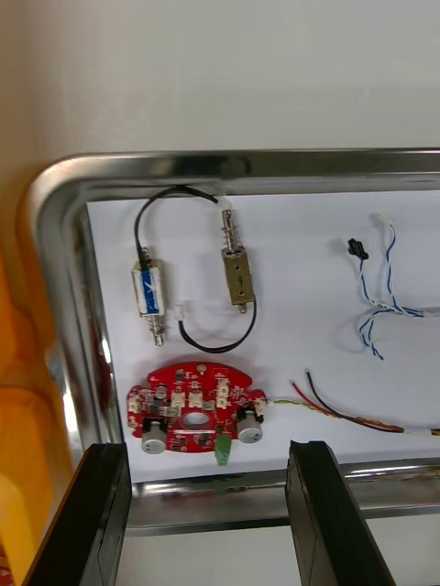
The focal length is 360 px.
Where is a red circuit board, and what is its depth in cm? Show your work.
Location: (220, 394)
Edge pixels: (127, 407), (265, 407)
Size in the image = 265 - 127 = 138 px
Real size ≈ 8.8 cm
Distance = focal length × real size / size in the image = 360 × 8.8 / 138 = 23.0 cm
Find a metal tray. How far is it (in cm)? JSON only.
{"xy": [59, 221], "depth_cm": 18.1}
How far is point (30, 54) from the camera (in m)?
0.167
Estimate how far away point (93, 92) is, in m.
0.175
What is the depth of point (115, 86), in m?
0.174
